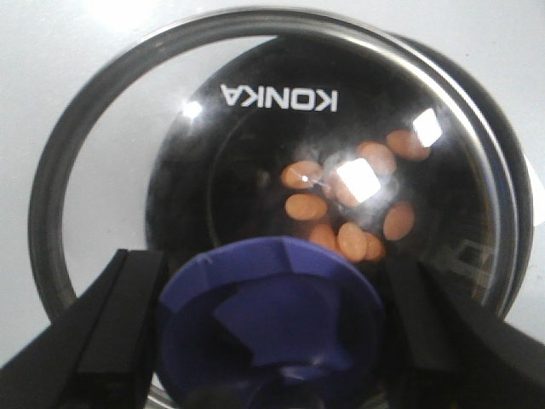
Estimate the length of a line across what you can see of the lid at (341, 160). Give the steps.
Actual span ≈ 19.0 cm
Edges: (40, 163), (521, 159)
Apparent span = sqrt((521 - 40)^2 + (163 - 159)^2) = 481 px
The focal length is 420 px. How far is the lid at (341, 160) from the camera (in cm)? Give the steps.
Depth = focal length * actual span / apparent span = 420 * 19.0 / 481 = 16.6 cm
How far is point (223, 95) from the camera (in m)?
0.181
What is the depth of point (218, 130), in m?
0.183
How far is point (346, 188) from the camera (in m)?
0.181
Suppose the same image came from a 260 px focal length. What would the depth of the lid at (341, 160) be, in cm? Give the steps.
Depth = focal length * actual span / apparent span = 260 * 19.0 / 481 = 10.3 cm
